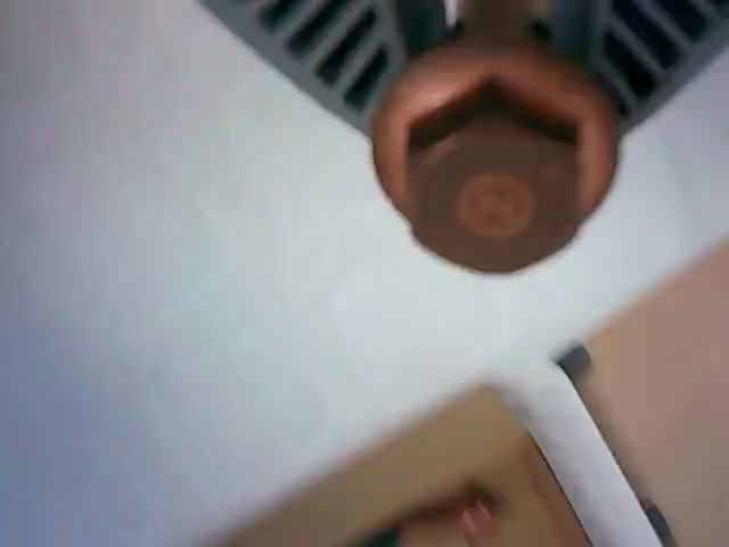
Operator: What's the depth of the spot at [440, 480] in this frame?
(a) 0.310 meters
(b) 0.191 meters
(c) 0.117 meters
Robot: (a)
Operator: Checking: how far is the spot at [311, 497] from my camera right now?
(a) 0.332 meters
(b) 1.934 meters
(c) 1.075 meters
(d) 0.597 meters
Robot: (a)
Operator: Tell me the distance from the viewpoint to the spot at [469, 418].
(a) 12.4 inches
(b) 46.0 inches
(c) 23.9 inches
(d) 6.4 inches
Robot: (a)
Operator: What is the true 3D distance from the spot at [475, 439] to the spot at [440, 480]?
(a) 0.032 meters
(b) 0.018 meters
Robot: (a)
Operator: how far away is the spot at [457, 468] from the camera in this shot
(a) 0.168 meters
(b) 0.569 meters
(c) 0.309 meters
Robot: (c)
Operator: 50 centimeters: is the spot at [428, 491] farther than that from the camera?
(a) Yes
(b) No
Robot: (b)
